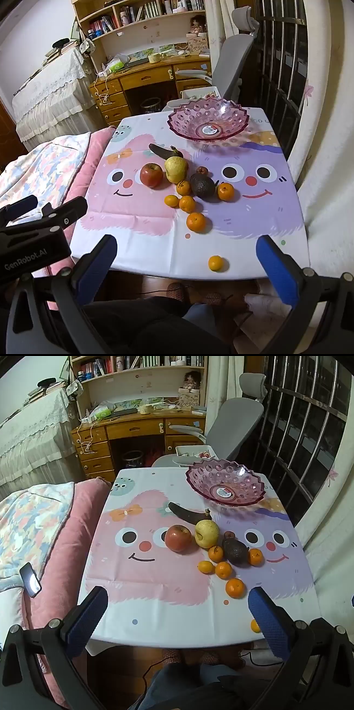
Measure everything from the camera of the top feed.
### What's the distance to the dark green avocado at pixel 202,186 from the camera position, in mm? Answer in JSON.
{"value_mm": 394}

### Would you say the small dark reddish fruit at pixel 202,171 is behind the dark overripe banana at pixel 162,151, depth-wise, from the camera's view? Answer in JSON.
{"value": false}

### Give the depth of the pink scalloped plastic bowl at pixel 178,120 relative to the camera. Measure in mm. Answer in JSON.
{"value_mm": 591}

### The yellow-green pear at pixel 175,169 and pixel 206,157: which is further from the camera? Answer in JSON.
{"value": "pixel 206,157"}

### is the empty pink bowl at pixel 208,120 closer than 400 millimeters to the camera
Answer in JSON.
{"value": false}

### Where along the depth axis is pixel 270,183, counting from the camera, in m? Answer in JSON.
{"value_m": 0.414}

